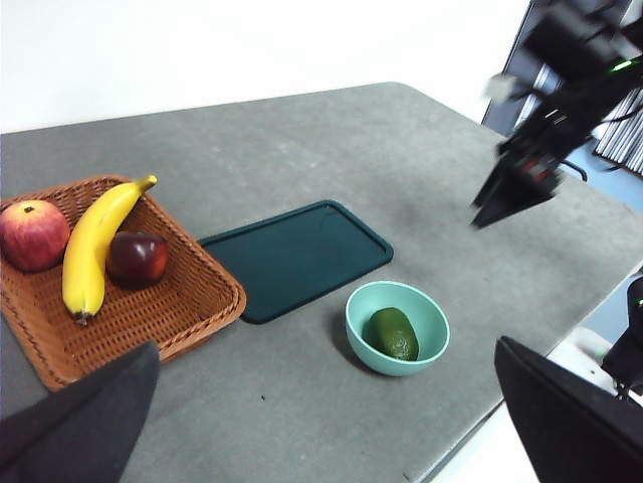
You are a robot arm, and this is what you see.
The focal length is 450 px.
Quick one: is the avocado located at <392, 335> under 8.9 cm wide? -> yes
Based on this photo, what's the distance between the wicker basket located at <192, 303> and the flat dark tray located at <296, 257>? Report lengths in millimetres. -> ~173 mm
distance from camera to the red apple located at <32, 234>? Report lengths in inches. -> That's 19 in.
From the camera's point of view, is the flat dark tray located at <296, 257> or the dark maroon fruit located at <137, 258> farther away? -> Farther: the flat dark tray
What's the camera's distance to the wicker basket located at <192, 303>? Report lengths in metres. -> The wicker basket located at <192, 303> sits about 0.53 m away.
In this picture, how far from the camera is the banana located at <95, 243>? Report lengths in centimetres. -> 52 cm, roughly.
